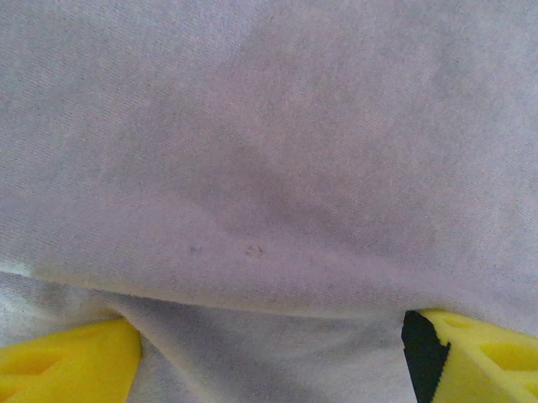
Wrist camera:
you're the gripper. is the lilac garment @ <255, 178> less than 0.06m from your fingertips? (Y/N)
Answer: Y
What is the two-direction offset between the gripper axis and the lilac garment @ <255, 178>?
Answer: 0.004m to the left, 0.041m up
